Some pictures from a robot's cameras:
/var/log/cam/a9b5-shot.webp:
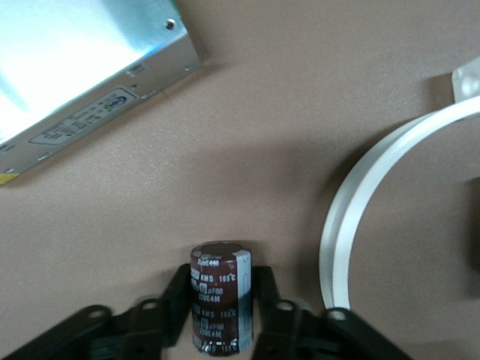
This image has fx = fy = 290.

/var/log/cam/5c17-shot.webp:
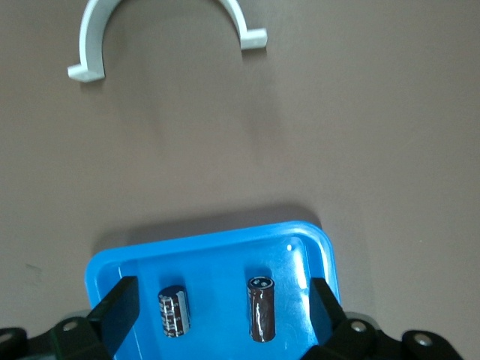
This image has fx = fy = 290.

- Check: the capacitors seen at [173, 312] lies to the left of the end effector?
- yep
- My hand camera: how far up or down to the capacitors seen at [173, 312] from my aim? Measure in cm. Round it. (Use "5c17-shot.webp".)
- down 9 centimeters
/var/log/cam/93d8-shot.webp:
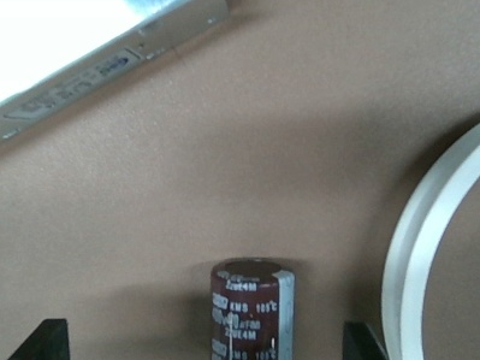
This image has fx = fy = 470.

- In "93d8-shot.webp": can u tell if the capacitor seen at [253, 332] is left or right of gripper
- right
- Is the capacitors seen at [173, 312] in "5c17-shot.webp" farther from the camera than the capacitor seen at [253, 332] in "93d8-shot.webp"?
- yep
